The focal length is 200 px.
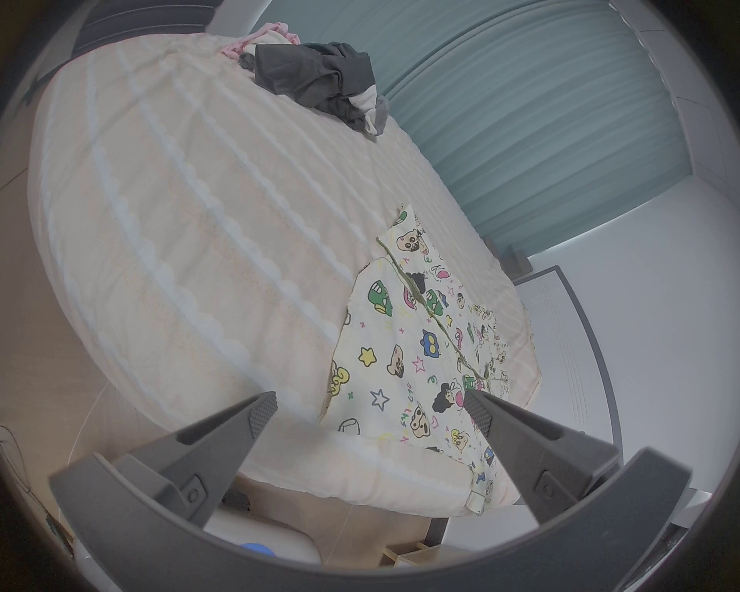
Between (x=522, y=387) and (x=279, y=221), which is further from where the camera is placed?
(x=522, y=387)

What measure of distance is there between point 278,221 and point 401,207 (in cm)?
33.6

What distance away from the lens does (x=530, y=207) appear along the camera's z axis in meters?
1.267

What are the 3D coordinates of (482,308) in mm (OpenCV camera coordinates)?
(378, 41, 617)

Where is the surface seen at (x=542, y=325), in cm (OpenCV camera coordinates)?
(108.9, 18.2, 101.2)

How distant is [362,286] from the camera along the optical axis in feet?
0.856

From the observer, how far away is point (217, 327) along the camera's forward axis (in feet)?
0.440

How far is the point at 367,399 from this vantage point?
0.657ft

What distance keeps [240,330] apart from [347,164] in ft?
1.224

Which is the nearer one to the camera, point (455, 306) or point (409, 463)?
point (409, 463)

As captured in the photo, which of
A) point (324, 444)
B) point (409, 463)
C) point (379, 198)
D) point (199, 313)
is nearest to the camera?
point (199, 313)

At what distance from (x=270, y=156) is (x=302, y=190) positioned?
0.073 m

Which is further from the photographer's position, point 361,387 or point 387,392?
point 387,392

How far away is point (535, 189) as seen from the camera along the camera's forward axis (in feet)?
3.718

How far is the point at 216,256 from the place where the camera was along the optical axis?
0.148 meters

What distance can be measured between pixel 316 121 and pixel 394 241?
0.332m

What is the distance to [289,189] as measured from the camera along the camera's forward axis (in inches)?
9.22

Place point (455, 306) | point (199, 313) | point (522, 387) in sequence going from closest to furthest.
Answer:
point (199, 313) → point (455, 306) → point (522, 387)

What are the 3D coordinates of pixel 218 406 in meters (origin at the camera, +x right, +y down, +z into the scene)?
(-0.113, 0.083, 0.116)

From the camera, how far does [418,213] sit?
537 millimetres

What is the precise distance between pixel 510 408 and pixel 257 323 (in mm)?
181

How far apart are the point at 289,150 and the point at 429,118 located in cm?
144.2

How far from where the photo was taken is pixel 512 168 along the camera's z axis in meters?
1.116
